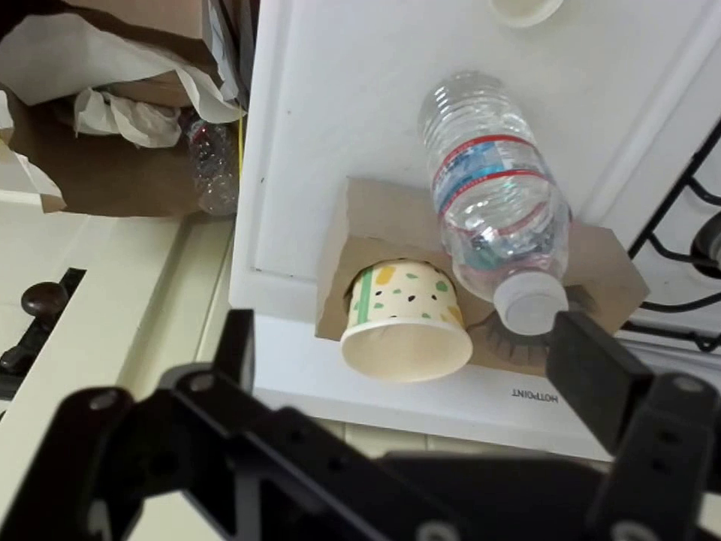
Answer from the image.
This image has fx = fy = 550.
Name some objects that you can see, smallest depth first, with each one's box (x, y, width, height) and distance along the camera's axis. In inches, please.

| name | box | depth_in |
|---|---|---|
| white round lid | [493, 271, 76, 65] | 9.1 |
| clear plastic water bottle | [419, 71, 151, 264] | 9.9 |
| patterned paper cup | [341, 260, 131, 122] | 13.6 |
| crumpled white paper | [74, 89, 107, 59] | 22.9 |
| clear plastic water bottle | [179, 110, 61, 106] | 25.7 |

